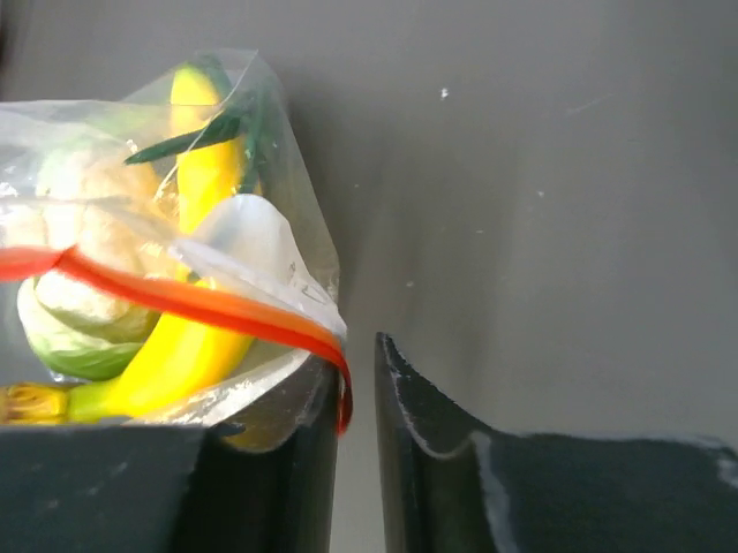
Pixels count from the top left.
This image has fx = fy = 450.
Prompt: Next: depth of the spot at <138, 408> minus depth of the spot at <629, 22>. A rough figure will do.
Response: -4 centimetres

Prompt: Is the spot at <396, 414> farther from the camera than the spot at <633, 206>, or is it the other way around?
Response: the spot at <633, 206>

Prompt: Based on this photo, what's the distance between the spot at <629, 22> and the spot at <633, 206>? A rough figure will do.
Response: 9 centimetres

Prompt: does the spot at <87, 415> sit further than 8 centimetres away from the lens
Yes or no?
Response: yes

